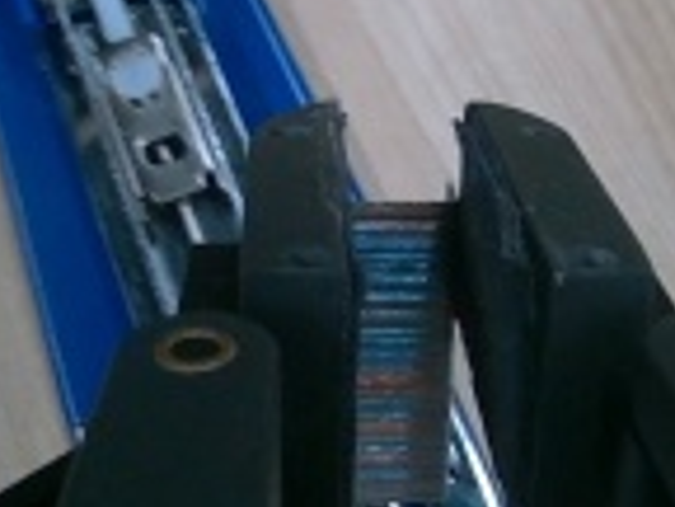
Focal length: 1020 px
> how far past the staple strip located at [400, 354] is the surface at [63, 100], depth-wise
0.053 meters.
> The surface at [433, 471] from the staple strip located at [400, 354], distance?
0.012 meters.
> Estimate how far from the lens the surface at [185, 105] is.
0.145 meters.
> Give the depth of the surface at [503, 49] relative to the camera.
0.182 meters.
> What's the z-distance of the surface at [269, 312] from the camera?
0.079 meters.
> Estimate depth: the surface at [433, 471].
0.100 meters.
> Guess how far the surface at [180, 100] is from the lens.
0.145 meters.
